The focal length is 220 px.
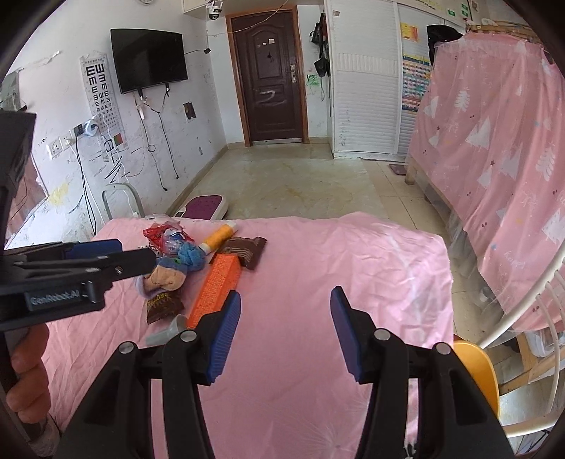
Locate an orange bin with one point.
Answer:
(476, 370)

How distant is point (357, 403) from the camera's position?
12.1 centimetres

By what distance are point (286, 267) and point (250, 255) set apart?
4.4 centimetres

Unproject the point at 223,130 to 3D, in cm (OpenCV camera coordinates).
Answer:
(-86.2, -158.7, 273.7)

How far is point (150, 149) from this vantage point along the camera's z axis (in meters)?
1.354

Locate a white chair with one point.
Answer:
[516,313]

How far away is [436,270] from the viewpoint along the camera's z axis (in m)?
0.204

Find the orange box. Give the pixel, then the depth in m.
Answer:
(217, 286), 0.200 m

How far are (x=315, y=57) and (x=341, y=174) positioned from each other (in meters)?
1.621

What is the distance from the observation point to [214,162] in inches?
100.25

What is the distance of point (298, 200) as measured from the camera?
1740mm

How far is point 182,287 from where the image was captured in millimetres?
229

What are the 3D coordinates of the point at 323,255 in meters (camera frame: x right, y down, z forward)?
(0.045, 0.016, 0.237)

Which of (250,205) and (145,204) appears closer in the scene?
(145,204)

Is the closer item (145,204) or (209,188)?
(145,204)

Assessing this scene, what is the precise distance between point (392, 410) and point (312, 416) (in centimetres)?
11.3

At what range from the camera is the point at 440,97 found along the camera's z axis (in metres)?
1.053

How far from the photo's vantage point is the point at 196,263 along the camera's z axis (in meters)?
0.234

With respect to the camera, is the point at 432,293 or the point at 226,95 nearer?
the point at 432,293

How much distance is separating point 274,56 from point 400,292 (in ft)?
10.015
